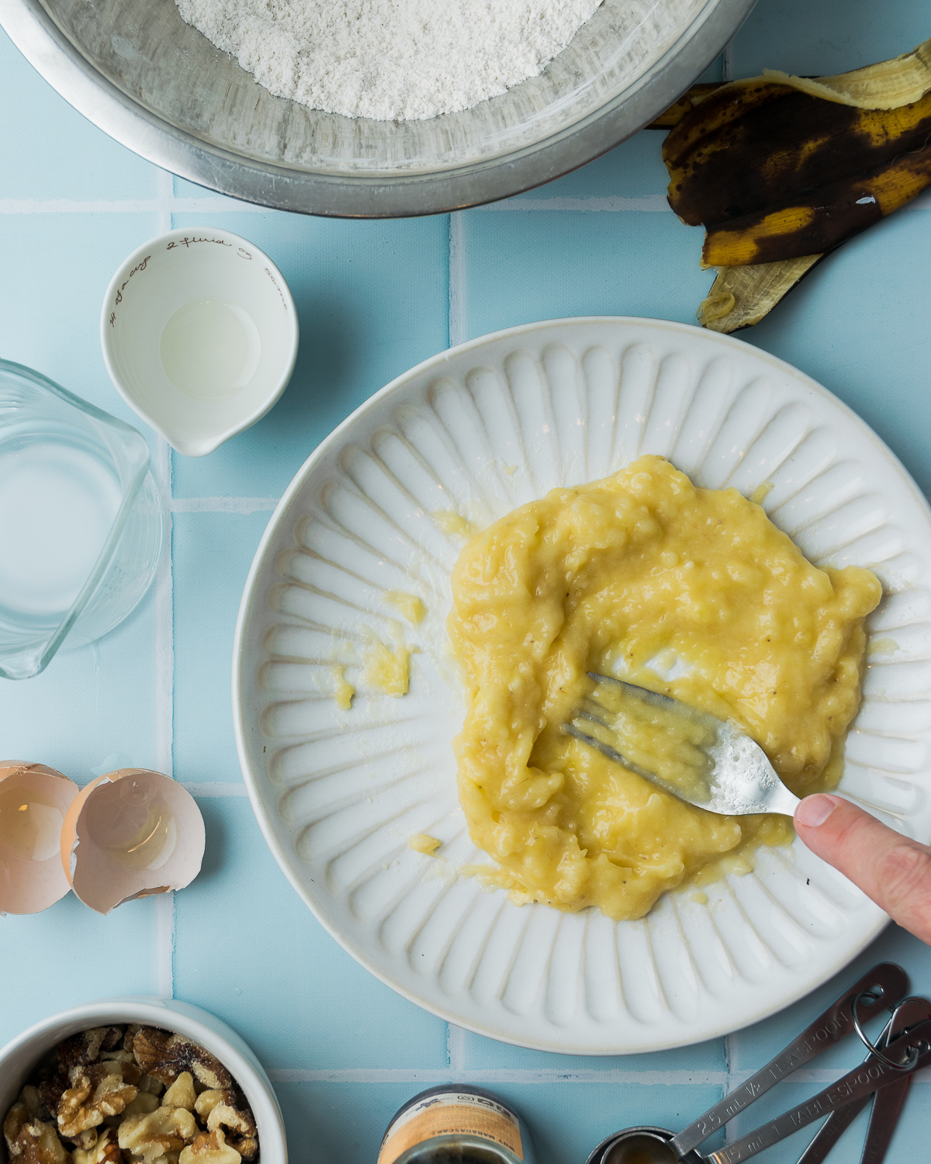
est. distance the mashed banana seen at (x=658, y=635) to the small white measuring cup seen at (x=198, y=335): 18.2cm
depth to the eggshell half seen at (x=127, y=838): 43.8cm
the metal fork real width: 2.6cm
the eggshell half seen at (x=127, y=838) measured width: 4.4cm
